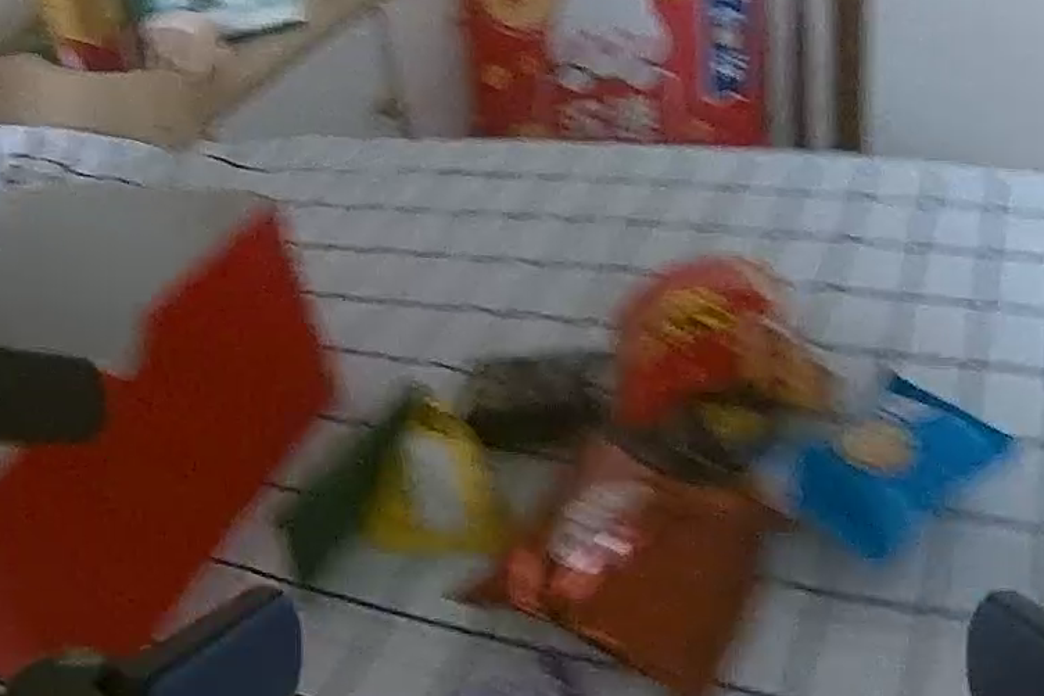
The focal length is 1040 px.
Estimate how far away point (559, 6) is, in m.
1.094
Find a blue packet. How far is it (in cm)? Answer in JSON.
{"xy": [896, 462], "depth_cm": 35.4}
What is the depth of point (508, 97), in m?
1.153
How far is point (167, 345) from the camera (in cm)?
36.7
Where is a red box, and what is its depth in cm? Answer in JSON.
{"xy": [10, 555], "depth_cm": 29.6}
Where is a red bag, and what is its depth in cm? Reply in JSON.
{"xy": [603, 29], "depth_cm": 109.2}
